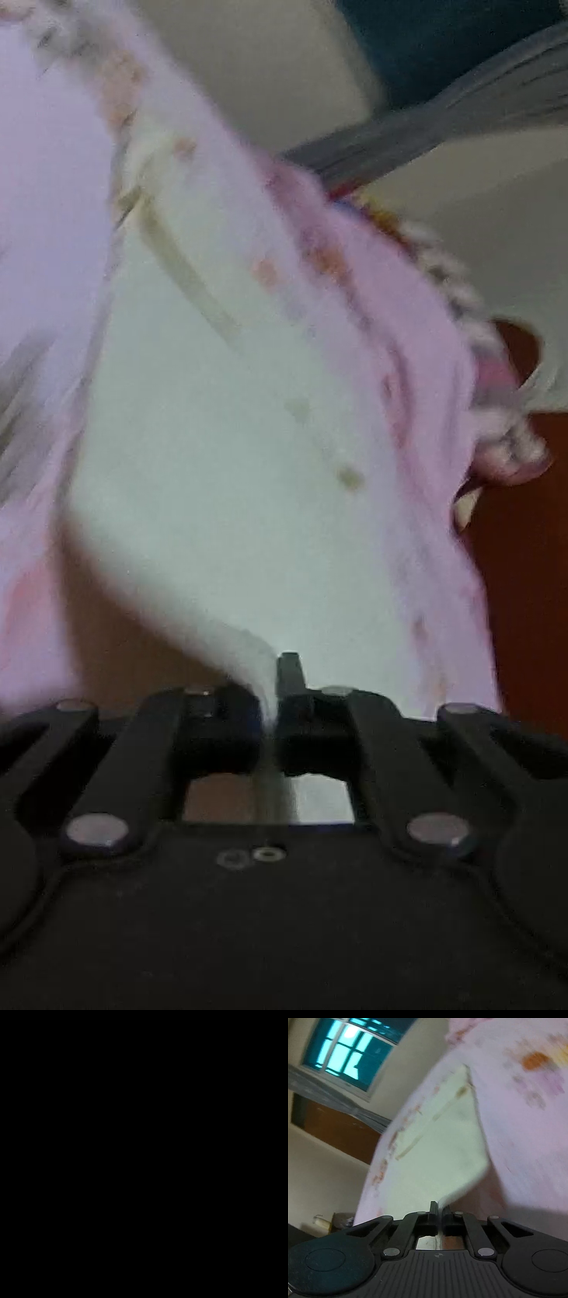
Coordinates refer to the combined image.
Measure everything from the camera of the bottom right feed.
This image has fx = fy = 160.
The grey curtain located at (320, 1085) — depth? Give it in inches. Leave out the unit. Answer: 71
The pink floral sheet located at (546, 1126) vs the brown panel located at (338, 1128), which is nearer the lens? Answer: pink floral sheet
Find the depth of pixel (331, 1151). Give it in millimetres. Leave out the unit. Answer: 2725
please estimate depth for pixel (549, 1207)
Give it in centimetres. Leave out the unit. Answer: 12
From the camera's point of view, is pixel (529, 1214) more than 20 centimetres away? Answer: No
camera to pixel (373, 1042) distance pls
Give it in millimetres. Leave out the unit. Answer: 1580
